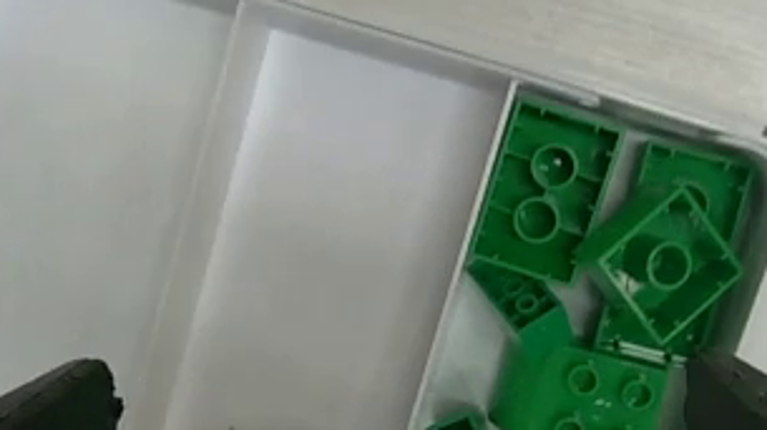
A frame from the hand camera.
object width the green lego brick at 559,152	3.1 cm
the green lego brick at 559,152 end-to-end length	4.8 cm
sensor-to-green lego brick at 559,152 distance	28.7 cm
